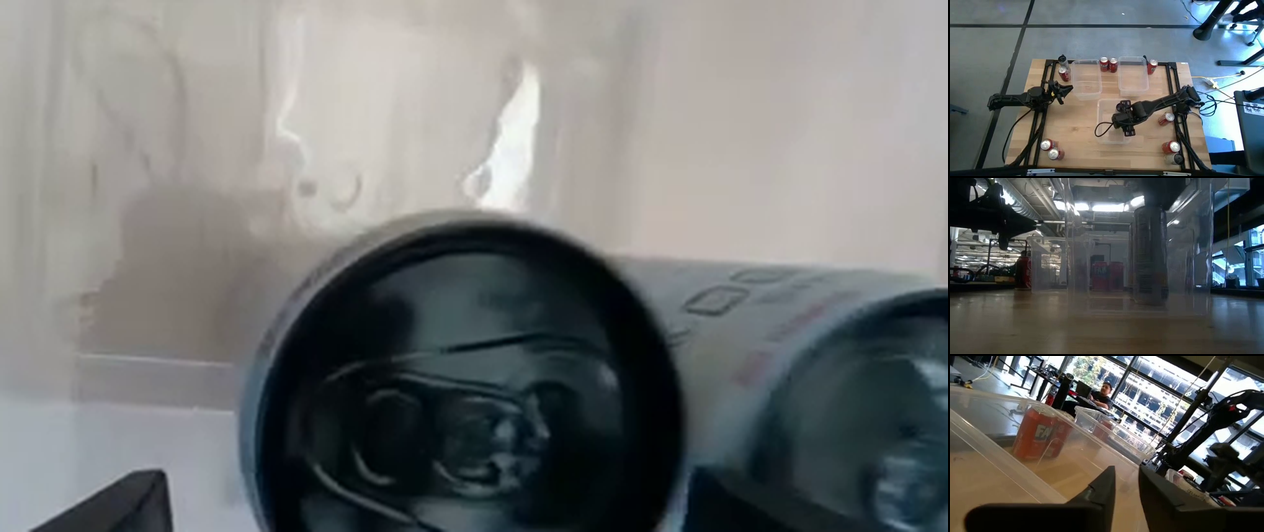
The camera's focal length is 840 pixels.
| shift to point the jaws at the dark can located at (462,433) | right by 0.3 centimeters, up by 1.3 centimeters |
| the dark can located at (462,433) z-depth | 10.3 centimeters |
